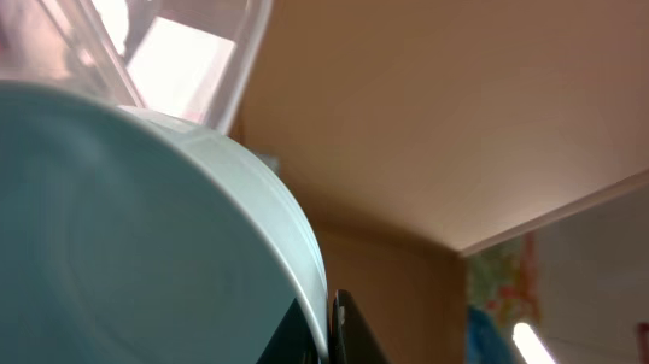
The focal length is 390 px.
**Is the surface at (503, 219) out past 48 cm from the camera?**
yes

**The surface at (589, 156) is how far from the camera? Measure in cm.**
66.0

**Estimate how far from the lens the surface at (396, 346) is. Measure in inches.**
43.6

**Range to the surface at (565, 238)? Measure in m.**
2.286

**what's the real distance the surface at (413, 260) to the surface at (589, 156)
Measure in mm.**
639

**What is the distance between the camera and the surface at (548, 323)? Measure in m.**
2.221

